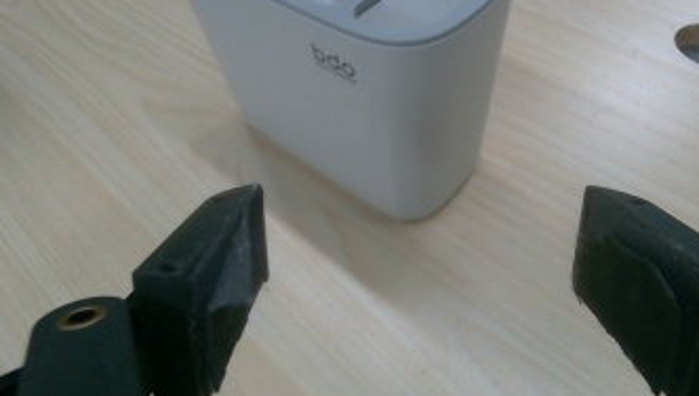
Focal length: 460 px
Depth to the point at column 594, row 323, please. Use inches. about 7.7 in
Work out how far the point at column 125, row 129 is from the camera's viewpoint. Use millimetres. about 291 mm
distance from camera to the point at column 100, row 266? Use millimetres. about 239 mm
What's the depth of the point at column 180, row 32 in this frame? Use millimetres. about 341 mm
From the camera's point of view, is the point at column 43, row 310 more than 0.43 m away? no
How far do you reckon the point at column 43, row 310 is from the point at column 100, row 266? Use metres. about 0.030 m
